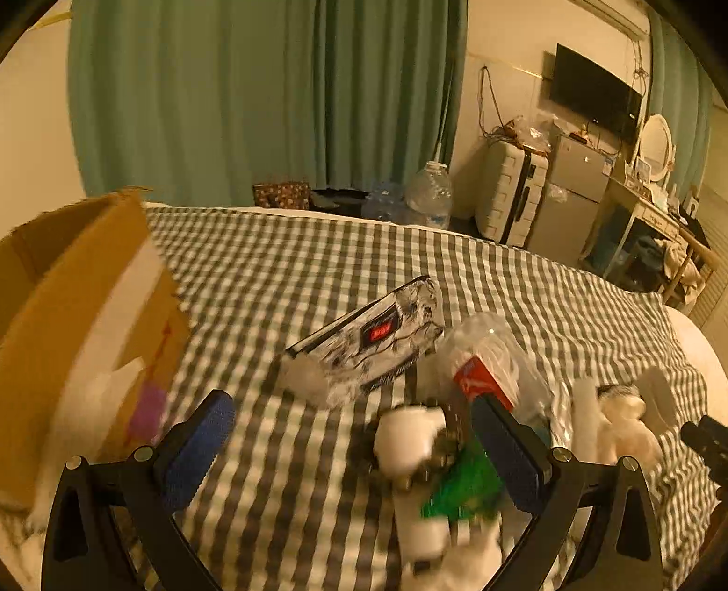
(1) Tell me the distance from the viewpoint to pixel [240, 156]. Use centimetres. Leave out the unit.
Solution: 104.5
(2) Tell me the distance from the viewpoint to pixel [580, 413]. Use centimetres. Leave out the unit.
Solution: 16.1
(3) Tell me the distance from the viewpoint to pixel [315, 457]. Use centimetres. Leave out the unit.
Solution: 17.0
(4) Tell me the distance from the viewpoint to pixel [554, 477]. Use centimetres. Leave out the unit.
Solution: 5.4
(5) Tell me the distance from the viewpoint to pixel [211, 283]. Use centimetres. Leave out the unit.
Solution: 28.3
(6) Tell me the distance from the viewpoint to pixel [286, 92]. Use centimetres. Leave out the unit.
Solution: 124.8
